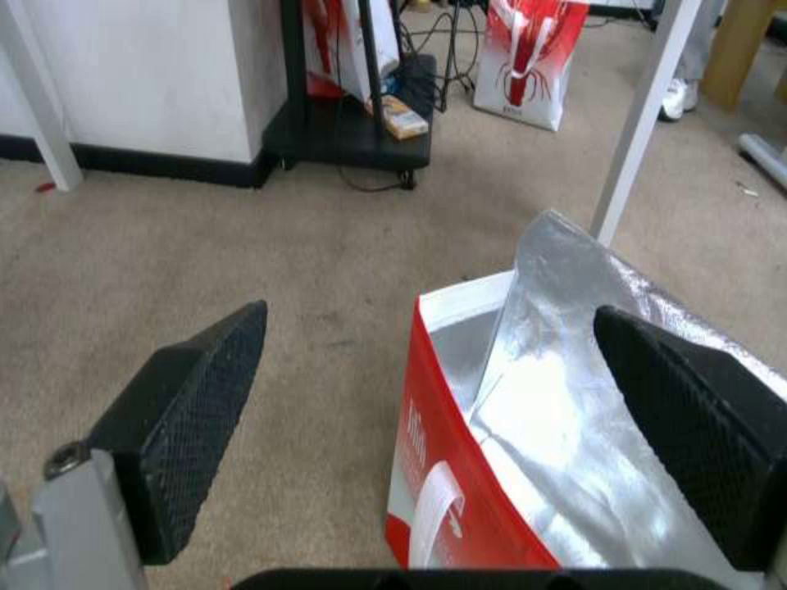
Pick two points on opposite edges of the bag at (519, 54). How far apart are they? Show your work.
Real size ~ 26.9 cm
Edge pixels: (484, 46), (569, 67)
Size in pixels = sqrt((569 - 484)**2 + (67 - 46)**2) = 88 px
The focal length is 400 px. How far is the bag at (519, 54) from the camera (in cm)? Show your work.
Depth = focal length * real size / size in pixels = 400 * 26.9 / 88 = 122.3 cm
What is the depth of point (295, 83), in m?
0.96
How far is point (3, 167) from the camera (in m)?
0.98
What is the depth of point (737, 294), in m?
0.83
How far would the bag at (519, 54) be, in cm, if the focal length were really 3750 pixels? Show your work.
Depth = focal length * real size / size in pixels = 3750 * 26.9 / 88 = 1146.3 cm
